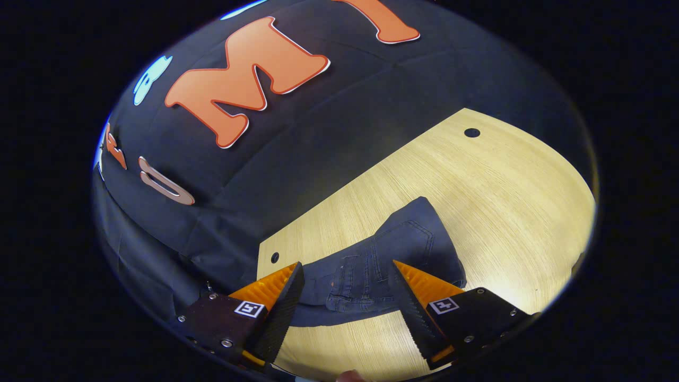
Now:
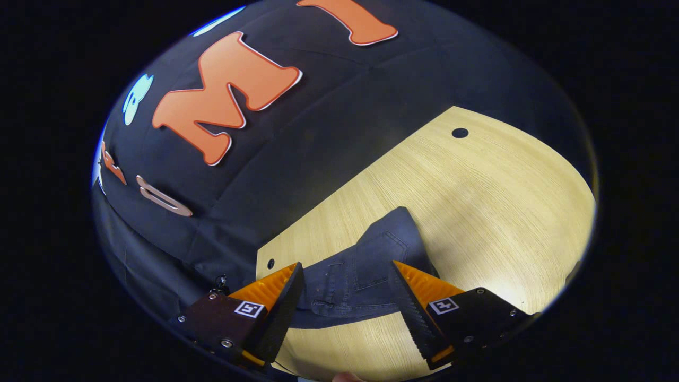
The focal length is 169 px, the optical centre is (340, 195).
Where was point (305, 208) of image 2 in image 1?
[315, 200]
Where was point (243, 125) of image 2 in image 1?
[263, 107]
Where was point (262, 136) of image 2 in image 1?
[282, 121]
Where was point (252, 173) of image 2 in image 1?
[265, 159]
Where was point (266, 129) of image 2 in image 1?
[286, 114]
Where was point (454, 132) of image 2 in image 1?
[466, 132]
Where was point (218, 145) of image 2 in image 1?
[234, 127]
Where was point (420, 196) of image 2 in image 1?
[436, 188]
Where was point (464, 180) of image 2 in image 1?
[478, 175]
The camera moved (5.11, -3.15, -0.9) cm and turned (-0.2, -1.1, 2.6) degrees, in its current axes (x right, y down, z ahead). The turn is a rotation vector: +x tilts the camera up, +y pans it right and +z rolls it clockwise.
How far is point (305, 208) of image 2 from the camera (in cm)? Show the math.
Match in image 1: (315, 200)
Lens distortion: small
Without the rotation = (315, 200) rotated by (0.2, 1.1, -2.6) degrees = (319, 200)
Shift in x = 319 − 305 = 14 px
Pixels from centre = 319 − 340 = -21 px
Depth = (focal length × move right − pixels from centre × move ahead) / shift = (169 × 5.11 − (-21) × (-0.9)) / 14 = (863.59 − 18.9) / 14 = 844.69 / 14 = 60.3 cm
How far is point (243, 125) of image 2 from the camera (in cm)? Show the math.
Match in image 1: (263, 107)
Lens distortion: too large to triangulate
Depth by eye ≈ 32.6 cm
